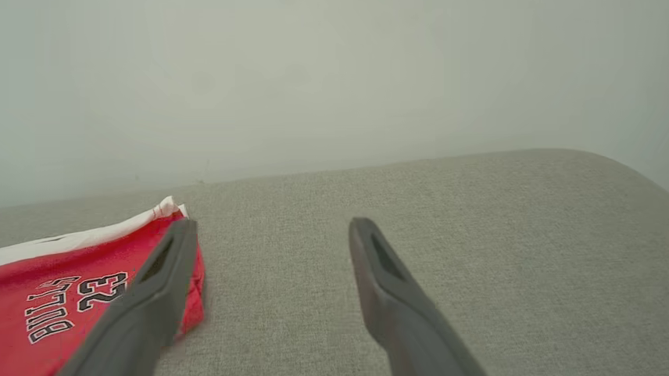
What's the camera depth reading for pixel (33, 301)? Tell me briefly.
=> Maybe 212 millimetres.
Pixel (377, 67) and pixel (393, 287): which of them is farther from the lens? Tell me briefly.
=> Looks like pixel (377, 67).
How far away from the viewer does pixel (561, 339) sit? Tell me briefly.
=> 217 millimetres.
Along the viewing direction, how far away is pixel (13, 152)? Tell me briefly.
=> Depth: 460 millimetres.
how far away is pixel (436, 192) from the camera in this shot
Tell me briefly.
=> Its depth is about 332 millimetres.
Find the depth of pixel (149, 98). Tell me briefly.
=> Looks like 449 millimetres.
